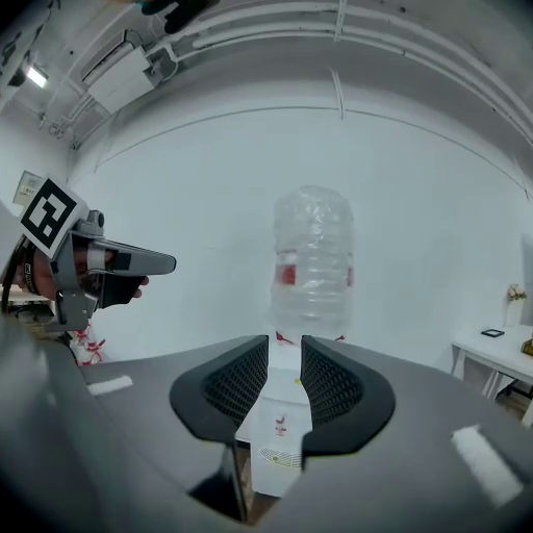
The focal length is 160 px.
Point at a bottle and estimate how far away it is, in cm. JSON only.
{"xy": [310, 295], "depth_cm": 39.9}
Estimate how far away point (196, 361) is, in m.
0.066
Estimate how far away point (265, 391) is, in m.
0.347
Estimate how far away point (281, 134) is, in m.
0.740
